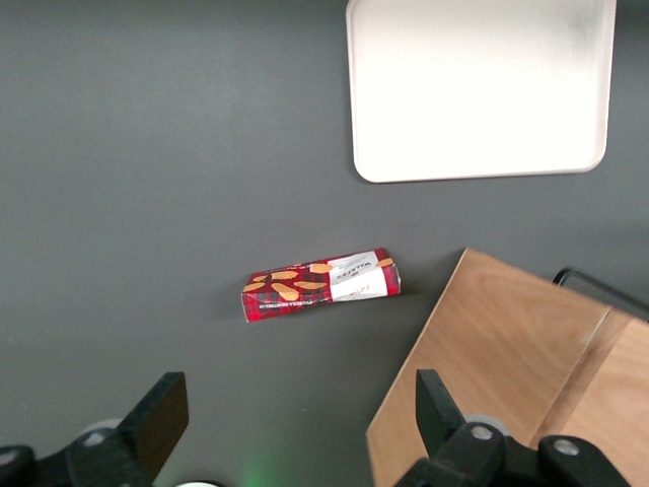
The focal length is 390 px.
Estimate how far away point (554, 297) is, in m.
0.37
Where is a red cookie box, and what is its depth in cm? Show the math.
Location: (319, 284)
Endpoints: (241, 299), (396, 270)
Size in pixels = √((396 − 241)² + (299 − 270)²) = 158 px
Real size ≈ 21.0 cm
Distance = focal length × real size / size in pixels = 390 × 21.0 / 158 = 51.8 cm
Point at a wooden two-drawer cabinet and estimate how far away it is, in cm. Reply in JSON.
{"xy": [497, 375], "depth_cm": 40.2}
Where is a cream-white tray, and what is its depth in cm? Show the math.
Location: (478, 87)
Endpoints: (350, 91), (609, 91)
Size in pixels = 609 − 350 = 259 px
Real size ≈ 38.2 cm
Distance = focal length × real size / size in pixels = 390 × 38.2 / 259 = 57.5 cm
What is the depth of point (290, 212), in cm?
60.3
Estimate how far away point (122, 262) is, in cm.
61.4
